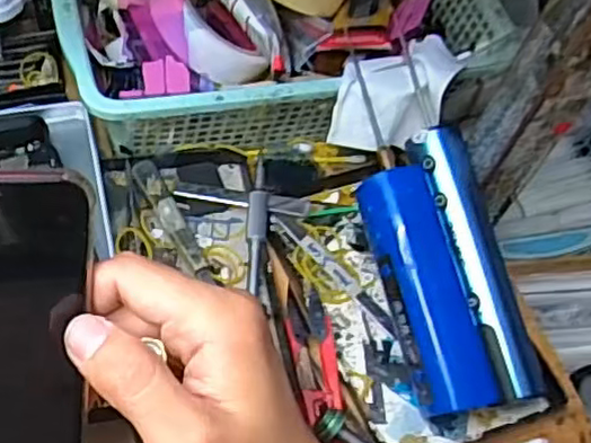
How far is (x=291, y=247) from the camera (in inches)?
17.45

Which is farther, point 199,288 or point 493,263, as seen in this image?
point 493,263

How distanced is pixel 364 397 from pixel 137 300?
18.6 centimetres

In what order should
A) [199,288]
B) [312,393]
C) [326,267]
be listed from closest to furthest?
[199,288]
[312,393]
[326,267]

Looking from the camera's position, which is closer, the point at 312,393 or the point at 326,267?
the point at 312,393

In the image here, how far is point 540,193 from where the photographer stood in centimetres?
64.7

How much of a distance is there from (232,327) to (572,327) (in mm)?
382

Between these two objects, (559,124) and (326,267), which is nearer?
(559,124)

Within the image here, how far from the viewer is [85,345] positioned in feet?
0.775

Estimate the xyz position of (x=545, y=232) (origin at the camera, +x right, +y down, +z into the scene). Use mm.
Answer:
(185, 13, 614)

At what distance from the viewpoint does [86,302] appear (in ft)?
0.831

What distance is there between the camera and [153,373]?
0.751 ft

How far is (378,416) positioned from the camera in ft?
1.295

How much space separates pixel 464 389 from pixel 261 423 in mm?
161

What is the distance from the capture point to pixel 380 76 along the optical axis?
44.3cm

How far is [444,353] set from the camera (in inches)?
15.02

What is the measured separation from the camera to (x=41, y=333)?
250mm

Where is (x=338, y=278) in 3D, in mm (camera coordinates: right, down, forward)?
(22, 36, 436)

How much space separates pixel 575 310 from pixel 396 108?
226 millimetres

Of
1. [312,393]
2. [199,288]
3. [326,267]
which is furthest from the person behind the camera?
[326,267]

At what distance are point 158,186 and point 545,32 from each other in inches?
8.40

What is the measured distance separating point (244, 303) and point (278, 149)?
0.783ft

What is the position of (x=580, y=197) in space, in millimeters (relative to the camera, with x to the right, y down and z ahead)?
(217, -14, 643)
